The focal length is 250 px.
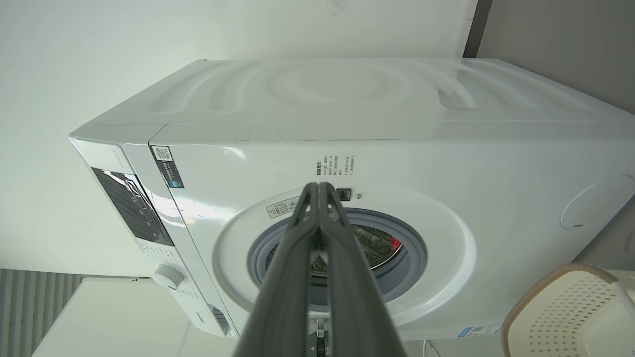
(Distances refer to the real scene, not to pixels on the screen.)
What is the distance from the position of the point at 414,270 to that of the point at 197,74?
61.5cm

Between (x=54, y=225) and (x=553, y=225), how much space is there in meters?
1.825

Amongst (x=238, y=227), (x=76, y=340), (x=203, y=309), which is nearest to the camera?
(x=238, y=227)

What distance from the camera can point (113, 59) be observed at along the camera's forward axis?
75.0 centimetres

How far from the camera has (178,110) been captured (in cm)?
36.2

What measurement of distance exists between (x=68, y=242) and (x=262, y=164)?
1.546m

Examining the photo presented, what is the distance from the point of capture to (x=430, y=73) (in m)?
0.563

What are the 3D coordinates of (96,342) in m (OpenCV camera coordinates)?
(-1.012, 0.782, 1.078)

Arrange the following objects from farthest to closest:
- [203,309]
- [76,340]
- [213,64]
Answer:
[76,340] > [213,64] > [203,309]

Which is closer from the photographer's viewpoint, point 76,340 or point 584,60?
point 584,60

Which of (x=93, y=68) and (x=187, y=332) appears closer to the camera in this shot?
(x=93, y=68)

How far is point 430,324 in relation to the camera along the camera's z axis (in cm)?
58.6

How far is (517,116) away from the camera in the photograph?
34.2cm

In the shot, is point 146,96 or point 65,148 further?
point 65,148

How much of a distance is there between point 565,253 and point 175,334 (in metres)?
1.424

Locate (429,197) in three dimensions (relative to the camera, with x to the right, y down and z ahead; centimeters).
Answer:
(15.8, 3.1, 34.0)

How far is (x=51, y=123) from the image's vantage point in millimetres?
854

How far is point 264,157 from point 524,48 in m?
0.709

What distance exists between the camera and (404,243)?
0.427 m

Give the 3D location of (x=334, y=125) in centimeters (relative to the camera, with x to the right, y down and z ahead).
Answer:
(2.5, -6.5, 32.4)

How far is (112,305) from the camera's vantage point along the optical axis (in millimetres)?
1218

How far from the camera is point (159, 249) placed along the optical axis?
42.8 cm

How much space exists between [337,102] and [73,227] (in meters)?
1.469
